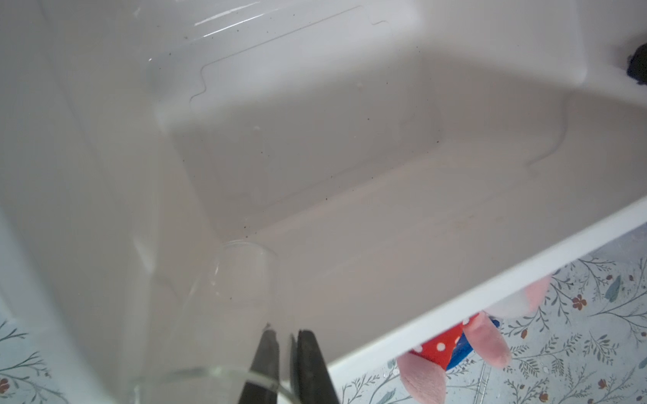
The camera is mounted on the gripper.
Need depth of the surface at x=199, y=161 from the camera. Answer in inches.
9.8in
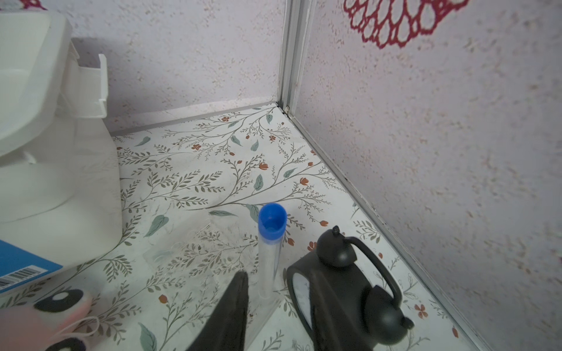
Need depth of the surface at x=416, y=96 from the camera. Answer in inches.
10.1in
